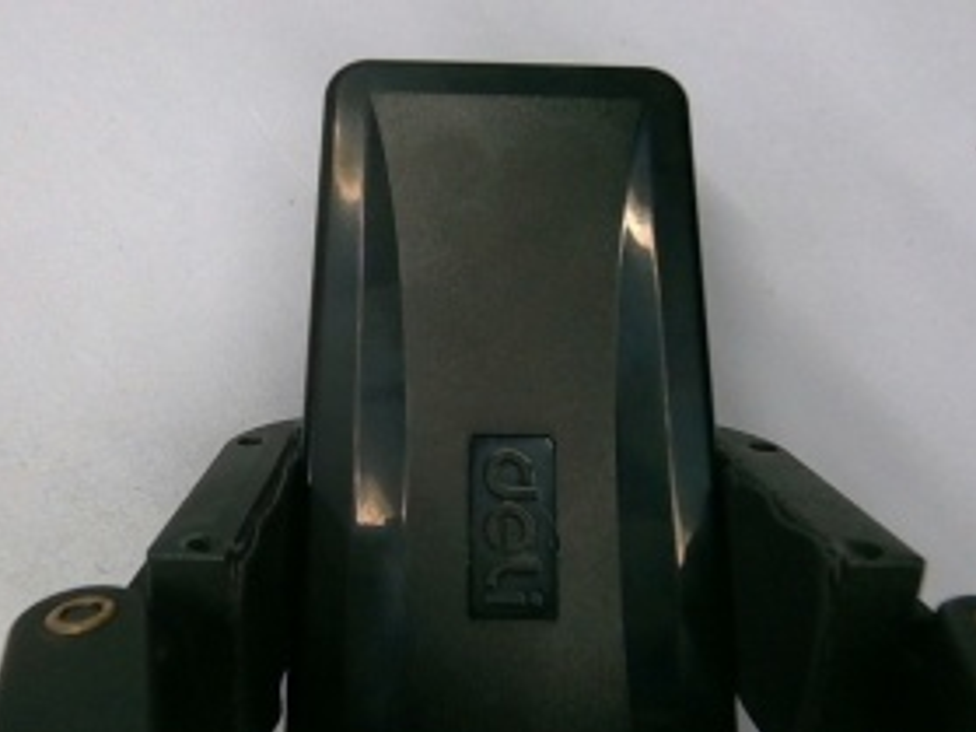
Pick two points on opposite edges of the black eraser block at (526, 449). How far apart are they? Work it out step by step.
True span ~ 4.1 cm
Edges: (310, 451), (712, 448)
Span in pixels = sqrt((712 - 310)**2 + (451 - 448)**2) = 402 px
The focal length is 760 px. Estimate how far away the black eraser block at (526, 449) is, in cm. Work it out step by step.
Depth = focal length * true span / span in pixels = 760 * 4.1 / 402 = 7.8 cm
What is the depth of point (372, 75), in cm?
8.5
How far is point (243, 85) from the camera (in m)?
0.14
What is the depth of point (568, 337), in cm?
7.8
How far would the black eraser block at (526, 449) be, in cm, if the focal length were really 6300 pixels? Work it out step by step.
Depth = focal length * true span / span in pixels = 6300 * 4.1 / 402 = 64.3 cm
